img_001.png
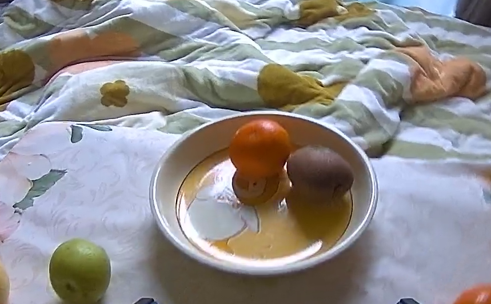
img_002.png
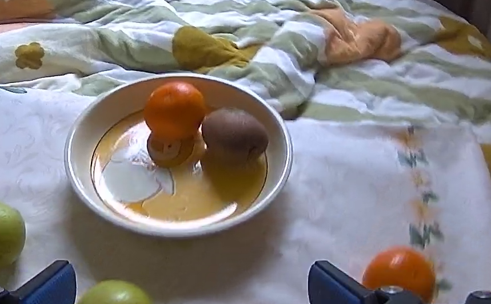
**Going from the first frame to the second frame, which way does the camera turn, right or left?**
right

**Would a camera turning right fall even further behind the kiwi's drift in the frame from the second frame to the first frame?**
no

